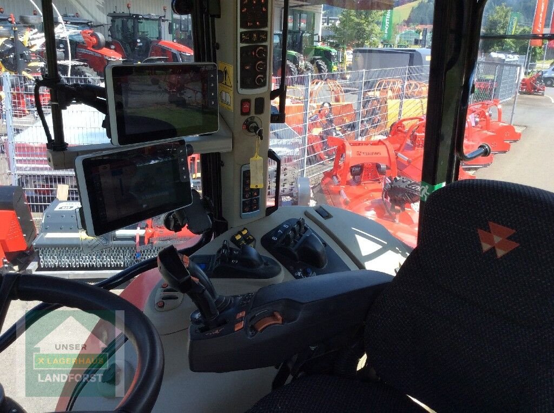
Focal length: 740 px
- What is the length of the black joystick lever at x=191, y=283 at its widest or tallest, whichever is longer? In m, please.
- approximately 0.2 m
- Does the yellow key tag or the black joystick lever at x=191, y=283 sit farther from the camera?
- the yellow key tag
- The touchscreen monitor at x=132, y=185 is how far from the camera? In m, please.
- approximately 1.7 m
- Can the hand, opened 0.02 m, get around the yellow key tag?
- no
